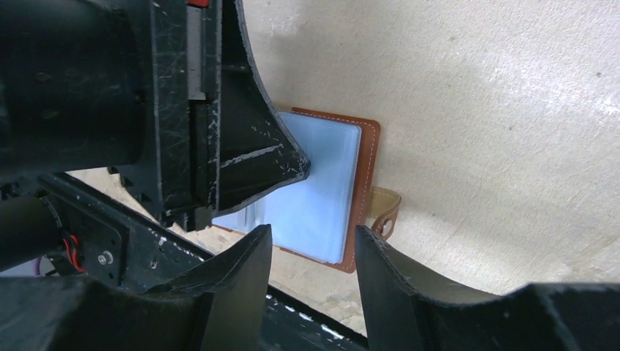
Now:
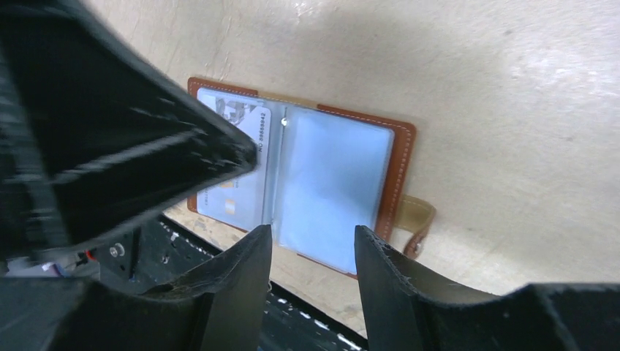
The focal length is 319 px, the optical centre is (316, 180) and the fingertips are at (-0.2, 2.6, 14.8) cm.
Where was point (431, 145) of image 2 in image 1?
[394, 140]
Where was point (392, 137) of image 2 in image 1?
[360, 134]
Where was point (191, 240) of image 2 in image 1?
[179, 244]
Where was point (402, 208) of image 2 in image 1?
[372, 199]
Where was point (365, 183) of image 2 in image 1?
[339, 177]
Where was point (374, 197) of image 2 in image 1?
[347, 189]
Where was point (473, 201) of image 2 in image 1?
[434, 188]
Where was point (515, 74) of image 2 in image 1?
[461, 74]
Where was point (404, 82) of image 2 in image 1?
[368, 85]
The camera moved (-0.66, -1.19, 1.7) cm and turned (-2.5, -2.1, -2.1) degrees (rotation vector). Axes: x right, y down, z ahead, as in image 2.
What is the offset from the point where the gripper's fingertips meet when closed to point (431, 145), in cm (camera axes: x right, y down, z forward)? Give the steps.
Match in image 1: (394, 140)
Lens distortion: small
Without the rotation = (394, 140) rotated by (2.5, 2.1, 2.1) degrees = (409, 128)
Shift in x = 409 − 431 = -22 px
Pixels from centre = 409 − 316 = 93 px
Depth = (focal length × move right − pixels from centre × move ahead) ÷ shift = (319 × (-0.66) − 93 × 1.7) ÷ (-22) = (-210.54 − 158.1) ÷ (-22) = -368.64 ÷ (-22) = 16.8 cm
Right of the camera = (x − centre x) × depth ÷ focal length = (431 − 316) × 16.8 ÷ 319 = 6.1 cm
Down from the camera = (y − centre y) × depth ÷ focal length = (145 − 180) × 16.8 ÷ 319 = -1.8 cm
From the fingertips = (right, down, depth) − fingertips = (6.1, -1.8, 16.8) − (-0.2, 2.6, 14.8) = (6.3, -4.4, 2.0) cm
Between the fingers? no
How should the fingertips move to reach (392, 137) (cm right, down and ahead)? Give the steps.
Match in image 1: (360, 134)
Lens distortion: small
Without the rotation = (360, 134) rotated by (2.5, 2.1, 2.1) degrees = (374, 121)
Shift in x = 374 − 392 = -18 px
Pixels from centre = 374 − 316 = 58 px
Depth = (focal length × move right − pixels from centre × move ahead) ÷ shift = (319 × (-0.66) − 58 × 1.7) ÷ (-18) = (-210.54 − 98.6) ÷ (-18) = -309.14 ÷ (-18) = 17.2 cm
Right of the camera = (x − centre x) × depth ÷ focal length = (392 − 316) × 17.2 ÷ 319 = 4.1 cm
Down from the camera = (y − centre y) × depth ÷ focal length = (137 − 180) × 17.2 ÷ 319 = -2.3 cm
From the fingertips = (right, down, depth) − fingertips = (4.1, -2.3, 17.2) − (-0.2, 2.6, 14.8) = (4.3, -4.9, 2.4) cm
Between the fingers? no
